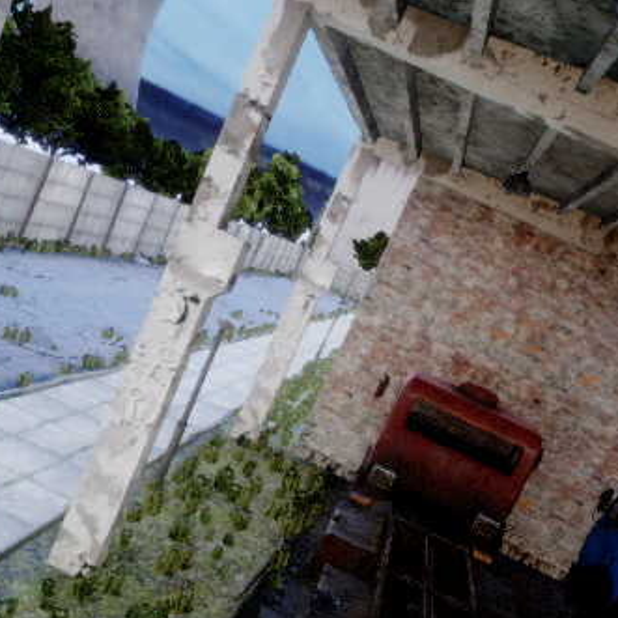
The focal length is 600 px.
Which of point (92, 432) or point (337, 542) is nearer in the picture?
point (337, 542)

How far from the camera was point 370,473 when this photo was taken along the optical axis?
36.4ft

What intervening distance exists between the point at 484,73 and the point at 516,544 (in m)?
11.9

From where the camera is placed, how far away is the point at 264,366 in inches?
578

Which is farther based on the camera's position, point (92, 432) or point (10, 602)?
point (92, 432)

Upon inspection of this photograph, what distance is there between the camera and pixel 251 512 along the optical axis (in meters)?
11.5

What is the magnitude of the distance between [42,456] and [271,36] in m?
7.75

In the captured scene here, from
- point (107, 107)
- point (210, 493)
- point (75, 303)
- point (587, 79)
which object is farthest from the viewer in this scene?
point (107, 107)

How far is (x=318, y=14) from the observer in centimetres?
724

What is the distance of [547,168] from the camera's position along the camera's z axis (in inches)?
435

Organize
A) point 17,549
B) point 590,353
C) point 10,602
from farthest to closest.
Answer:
point 590,353 > point 17,549 > point 10,602

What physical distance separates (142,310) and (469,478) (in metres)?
16.4

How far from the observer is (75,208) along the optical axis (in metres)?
28.7

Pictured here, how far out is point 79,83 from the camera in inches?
1207

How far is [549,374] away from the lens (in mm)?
13946

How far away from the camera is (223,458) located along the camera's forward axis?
13443 mm

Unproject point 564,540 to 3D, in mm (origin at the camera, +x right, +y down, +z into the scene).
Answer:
(6497, 5880, 13934)

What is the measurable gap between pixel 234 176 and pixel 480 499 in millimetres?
7289

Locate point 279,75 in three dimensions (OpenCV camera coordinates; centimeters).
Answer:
(-28, -266, 727)

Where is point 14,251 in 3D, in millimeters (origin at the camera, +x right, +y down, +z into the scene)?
(-10894, -2025, 24740)

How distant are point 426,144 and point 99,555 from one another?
1002cm

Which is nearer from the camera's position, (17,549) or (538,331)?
(17,549)

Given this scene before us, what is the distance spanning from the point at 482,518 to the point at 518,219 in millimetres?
6835
